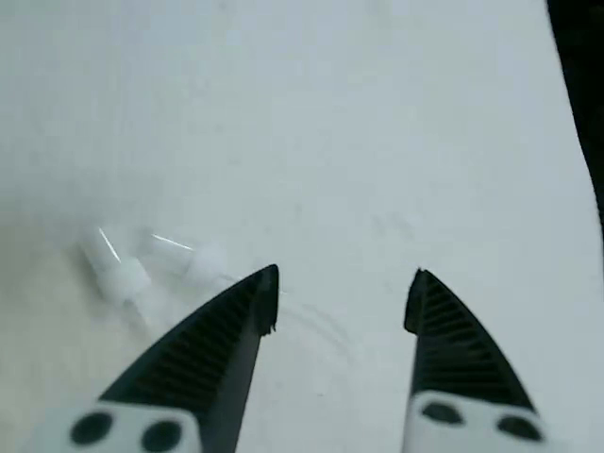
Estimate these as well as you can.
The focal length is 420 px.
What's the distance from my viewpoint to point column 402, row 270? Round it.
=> 0.28 m
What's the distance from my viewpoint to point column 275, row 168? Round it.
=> 0.27 m
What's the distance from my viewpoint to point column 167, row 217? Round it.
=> 0.24 m
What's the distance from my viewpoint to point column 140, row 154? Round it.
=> 0.25 m
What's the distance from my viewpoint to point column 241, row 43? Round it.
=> 0.29 m
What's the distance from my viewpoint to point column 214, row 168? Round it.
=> 0.26 m
